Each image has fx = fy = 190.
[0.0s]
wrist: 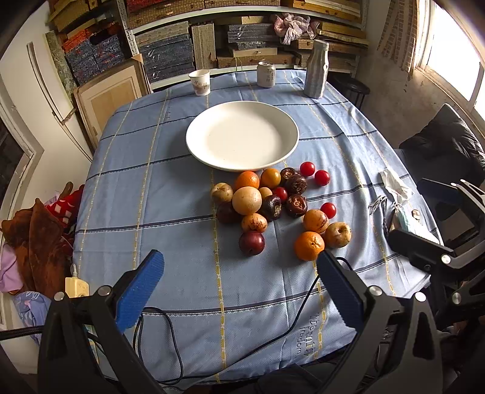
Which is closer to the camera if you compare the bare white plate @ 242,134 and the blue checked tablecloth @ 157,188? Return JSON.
{"value": "blue checked tablecloth"}
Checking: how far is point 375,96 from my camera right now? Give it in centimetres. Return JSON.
{"value_cm": 118.3}
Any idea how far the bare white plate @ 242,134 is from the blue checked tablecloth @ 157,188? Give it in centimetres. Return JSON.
{"value_cm": 23.1}
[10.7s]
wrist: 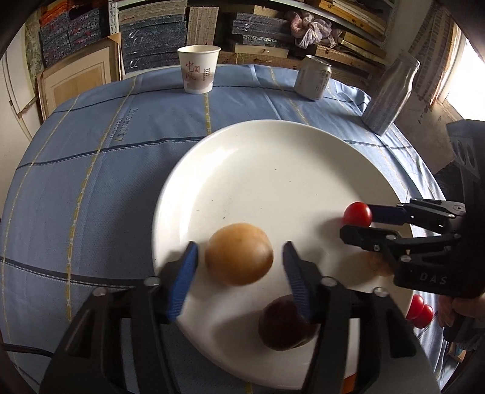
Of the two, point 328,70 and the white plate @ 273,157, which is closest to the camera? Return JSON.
{"value": "white plate @ 273,157"}
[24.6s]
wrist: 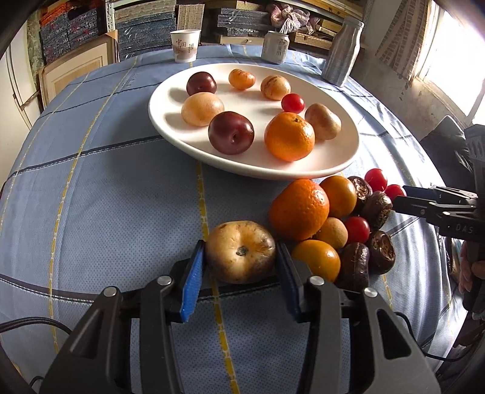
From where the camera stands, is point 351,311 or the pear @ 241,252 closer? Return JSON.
{"value": "point 351,311"}
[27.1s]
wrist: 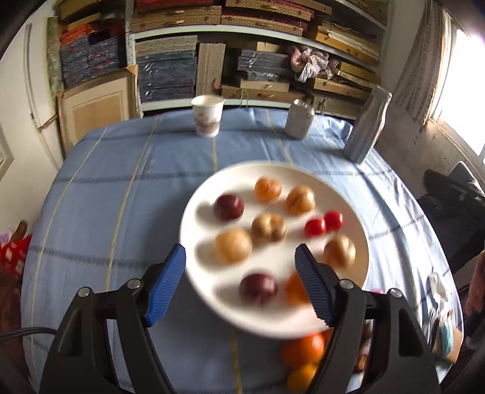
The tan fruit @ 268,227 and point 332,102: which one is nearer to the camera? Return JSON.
{"value": "tan fruit @ 268,227"}
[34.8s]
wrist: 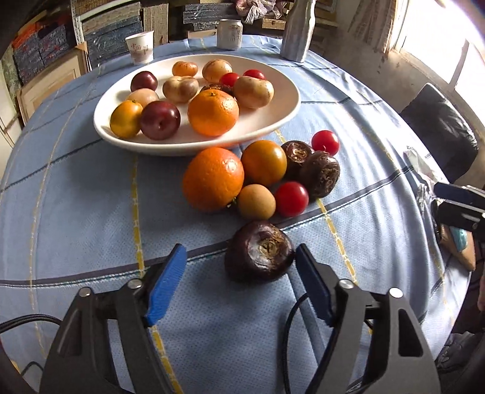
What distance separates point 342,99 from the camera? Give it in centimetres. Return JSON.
{"value_cm": 26.8}
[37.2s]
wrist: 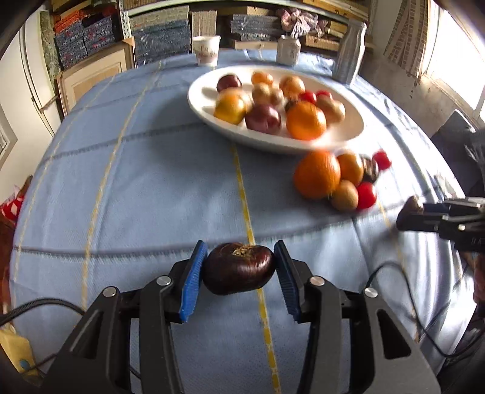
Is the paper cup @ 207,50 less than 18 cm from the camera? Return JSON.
{"value": false}
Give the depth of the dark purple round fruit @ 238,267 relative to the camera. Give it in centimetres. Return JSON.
{"value_cm": 9.8}
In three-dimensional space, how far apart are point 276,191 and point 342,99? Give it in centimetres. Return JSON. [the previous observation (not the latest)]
{"value_cm": 27.3}
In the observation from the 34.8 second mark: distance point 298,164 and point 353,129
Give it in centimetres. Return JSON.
{"value_cm": 16.0}
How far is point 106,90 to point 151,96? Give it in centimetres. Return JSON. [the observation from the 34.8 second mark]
{"value_cm": 21.3}
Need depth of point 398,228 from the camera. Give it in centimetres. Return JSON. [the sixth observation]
{"value_cm": 15.4}
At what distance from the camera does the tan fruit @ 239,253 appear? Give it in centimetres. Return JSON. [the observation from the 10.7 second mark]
{"value_cm": 10.7}
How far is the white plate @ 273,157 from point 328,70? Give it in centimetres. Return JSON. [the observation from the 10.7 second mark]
{"value_cm": 25.5}
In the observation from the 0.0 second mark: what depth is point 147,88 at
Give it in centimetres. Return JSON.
{"value_cm": 107.8}
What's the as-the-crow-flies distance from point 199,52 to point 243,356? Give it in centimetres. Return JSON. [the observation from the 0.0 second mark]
{"value_cm": 161.8}
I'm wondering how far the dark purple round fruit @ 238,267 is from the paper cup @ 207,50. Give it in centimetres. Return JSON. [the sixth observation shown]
{"value_cm": 48.8}
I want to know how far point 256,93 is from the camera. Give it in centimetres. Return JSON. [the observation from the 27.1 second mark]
{"value_cm": 112.4}
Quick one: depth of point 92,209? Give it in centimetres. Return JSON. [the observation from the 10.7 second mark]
{"value_cm": 14.9}
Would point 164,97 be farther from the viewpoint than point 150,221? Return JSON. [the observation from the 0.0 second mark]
{"value": true}
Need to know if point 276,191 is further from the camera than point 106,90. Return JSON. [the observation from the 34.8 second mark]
{"value": false}
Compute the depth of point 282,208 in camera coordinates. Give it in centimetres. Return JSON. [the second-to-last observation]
{"value_cm": 13.7}
